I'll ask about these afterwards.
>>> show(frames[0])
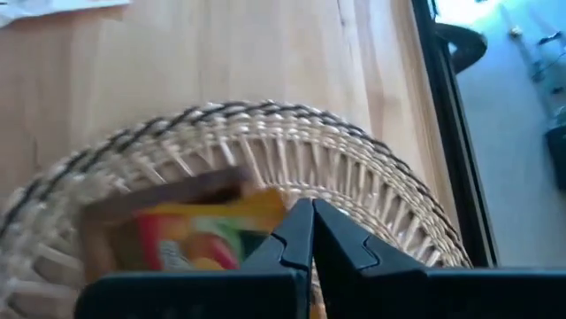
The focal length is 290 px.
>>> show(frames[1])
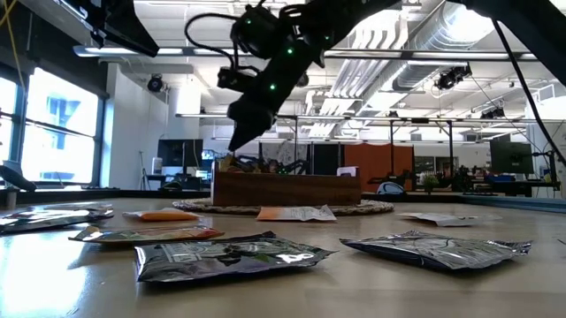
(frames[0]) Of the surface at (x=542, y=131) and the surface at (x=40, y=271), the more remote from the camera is the surface at (x=542, y=131).
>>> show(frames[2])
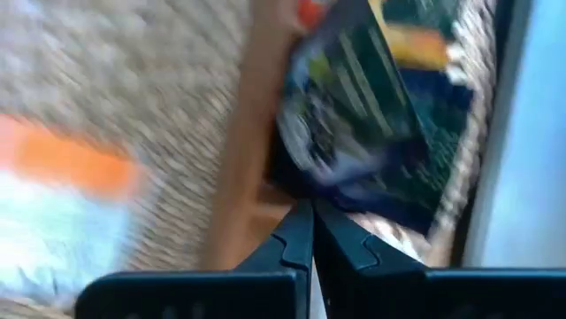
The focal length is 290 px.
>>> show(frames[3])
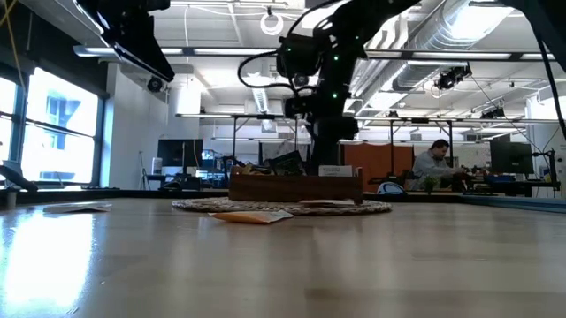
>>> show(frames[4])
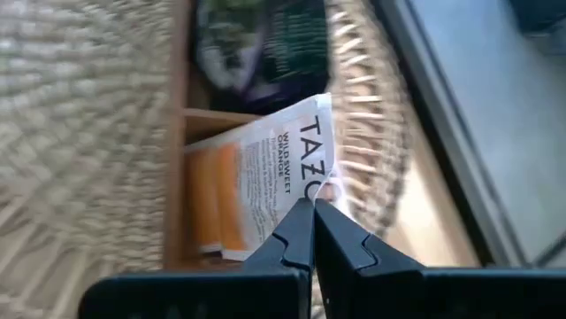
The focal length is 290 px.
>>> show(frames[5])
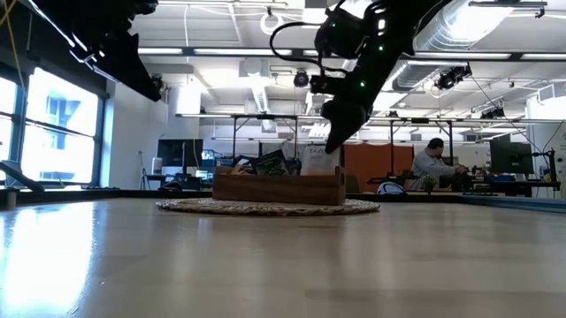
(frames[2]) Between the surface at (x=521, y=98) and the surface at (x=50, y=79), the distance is 33 cm.
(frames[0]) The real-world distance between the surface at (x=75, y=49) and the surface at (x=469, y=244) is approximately 35 cm.
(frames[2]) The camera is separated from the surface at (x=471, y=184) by 24 cm.
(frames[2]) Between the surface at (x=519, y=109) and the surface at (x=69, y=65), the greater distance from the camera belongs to the surface at (x=519, y=109).
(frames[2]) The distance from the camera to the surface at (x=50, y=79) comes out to 13 cm.
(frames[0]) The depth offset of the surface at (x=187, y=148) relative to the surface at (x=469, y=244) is -8 cm.
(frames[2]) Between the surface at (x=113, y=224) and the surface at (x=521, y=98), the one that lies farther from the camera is the surface at (x=521, y=98).
